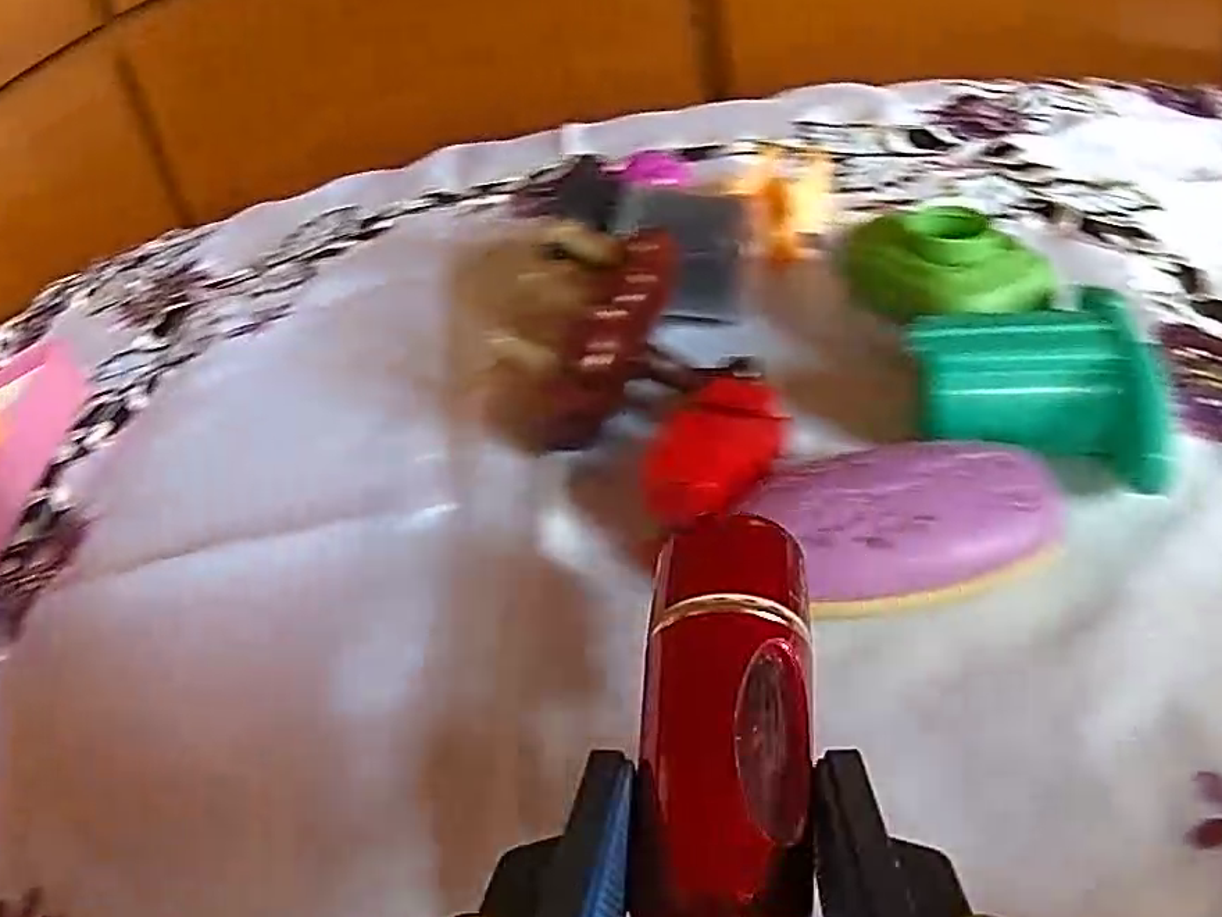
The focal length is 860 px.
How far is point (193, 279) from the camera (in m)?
0.38
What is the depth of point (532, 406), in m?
0.21
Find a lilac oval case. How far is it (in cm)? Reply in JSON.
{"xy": [897, 521], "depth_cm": 16.6}
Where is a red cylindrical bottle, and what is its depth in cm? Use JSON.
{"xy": [721, 828], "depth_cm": 10.5}
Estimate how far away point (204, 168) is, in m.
0.47
